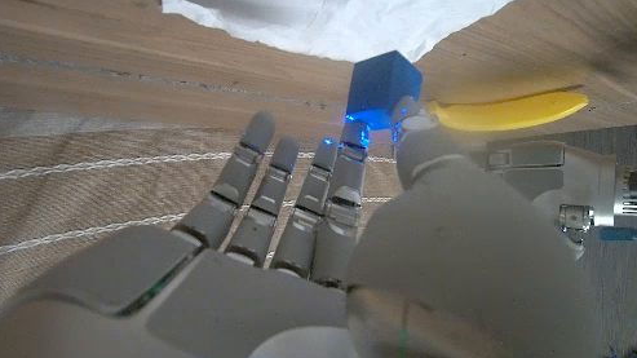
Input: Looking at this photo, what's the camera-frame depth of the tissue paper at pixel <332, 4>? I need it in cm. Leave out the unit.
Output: 17.8
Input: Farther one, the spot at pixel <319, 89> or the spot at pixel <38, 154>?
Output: spot at pixel <38, 154>
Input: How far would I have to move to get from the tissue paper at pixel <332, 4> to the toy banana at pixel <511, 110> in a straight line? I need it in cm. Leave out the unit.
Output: 32.4
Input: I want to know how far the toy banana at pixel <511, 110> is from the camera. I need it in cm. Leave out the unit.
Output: 39.2
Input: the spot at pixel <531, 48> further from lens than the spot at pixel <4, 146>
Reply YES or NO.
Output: NO
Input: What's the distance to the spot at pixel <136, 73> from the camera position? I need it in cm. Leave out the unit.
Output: 29.7
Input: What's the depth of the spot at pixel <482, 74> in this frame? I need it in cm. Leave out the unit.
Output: 30.8
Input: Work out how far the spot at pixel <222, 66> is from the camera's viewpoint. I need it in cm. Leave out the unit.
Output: 28.2
